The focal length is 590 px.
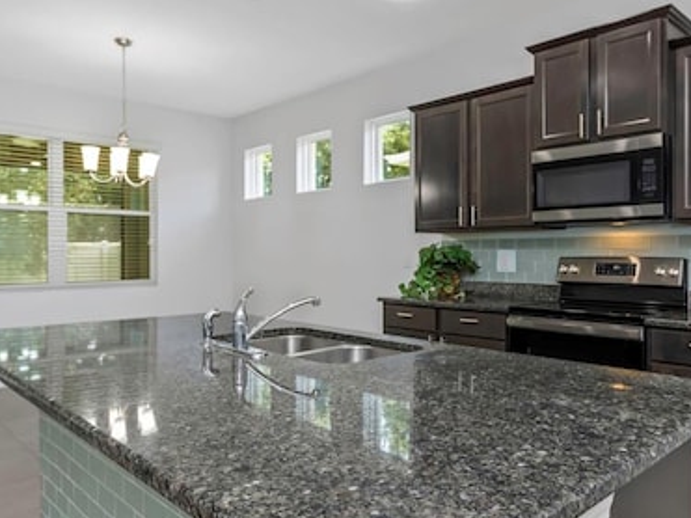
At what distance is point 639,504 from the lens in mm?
1034

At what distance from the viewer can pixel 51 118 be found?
591 centimetres

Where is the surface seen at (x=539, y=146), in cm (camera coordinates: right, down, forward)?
(109, -63, 317)

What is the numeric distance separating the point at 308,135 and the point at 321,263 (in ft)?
4.16

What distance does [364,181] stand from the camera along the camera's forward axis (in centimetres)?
513

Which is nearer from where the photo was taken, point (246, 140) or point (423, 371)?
point (423, 371)

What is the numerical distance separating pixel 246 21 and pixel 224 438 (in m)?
3.67

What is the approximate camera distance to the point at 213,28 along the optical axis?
425 cm

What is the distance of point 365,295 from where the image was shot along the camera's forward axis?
5.08 metres

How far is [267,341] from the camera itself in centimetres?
238

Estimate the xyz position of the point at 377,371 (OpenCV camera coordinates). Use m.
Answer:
(0.08, 0.28, 1.47)

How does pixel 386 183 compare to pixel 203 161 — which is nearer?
pixel 386 183

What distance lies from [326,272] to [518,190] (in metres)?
2.54

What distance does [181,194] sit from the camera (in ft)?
22.0

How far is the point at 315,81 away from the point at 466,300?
2708 mm

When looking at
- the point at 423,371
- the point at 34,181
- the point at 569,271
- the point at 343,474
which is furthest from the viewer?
the point at 34,181

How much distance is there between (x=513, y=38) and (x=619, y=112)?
4.47ft

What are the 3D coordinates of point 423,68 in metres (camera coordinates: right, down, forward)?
(0.63, -1.50, 4.57)

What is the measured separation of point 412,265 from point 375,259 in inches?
18.8

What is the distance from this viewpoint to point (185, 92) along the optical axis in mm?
5927

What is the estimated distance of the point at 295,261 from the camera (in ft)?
19.7

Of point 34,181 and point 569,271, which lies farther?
point 34,181

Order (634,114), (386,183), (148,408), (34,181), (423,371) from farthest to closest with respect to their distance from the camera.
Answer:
(34,181), (386,183), (634,114), (423,371), (148,408)
